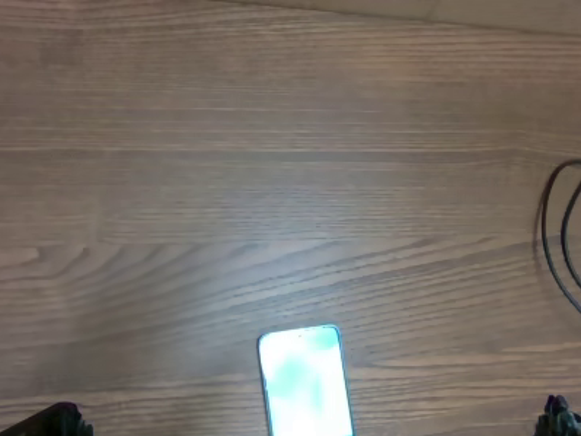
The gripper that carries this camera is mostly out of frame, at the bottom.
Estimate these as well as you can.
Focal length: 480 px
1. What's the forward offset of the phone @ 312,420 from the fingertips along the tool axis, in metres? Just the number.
0.24
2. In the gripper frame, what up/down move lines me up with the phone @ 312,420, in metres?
0.24 down
